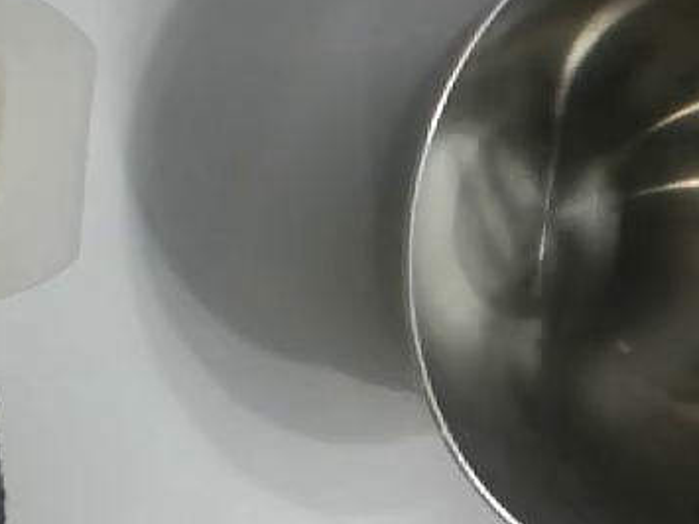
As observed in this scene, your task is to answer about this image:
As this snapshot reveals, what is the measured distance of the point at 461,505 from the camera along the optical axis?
416 mm

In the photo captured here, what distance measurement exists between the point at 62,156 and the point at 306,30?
98mm

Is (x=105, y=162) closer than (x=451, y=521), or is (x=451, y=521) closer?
(x=105, y=162)

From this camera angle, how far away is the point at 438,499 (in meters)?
0.409

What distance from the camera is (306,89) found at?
1.145ft

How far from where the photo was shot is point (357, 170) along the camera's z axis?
1.198ft

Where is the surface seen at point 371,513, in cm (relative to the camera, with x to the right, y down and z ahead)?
(0.8, 9.6, 39.3)

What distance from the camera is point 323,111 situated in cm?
35.4

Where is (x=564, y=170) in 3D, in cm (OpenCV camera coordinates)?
(8.0, -3.4, 37.8)

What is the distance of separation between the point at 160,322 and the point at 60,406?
0.132 ft

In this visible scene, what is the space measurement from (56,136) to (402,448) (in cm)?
18.3

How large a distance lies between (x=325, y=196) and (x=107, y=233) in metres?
0.079

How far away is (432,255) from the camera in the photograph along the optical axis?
368mm

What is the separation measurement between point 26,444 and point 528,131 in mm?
201

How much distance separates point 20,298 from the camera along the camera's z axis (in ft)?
1.024

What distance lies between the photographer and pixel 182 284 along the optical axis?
338 mm

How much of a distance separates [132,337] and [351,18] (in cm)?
13.2

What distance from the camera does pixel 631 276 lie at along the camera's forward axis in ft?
1.240

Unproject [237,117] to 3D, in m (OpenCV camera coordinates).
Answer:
(-0.037, -0.048, 0.338)
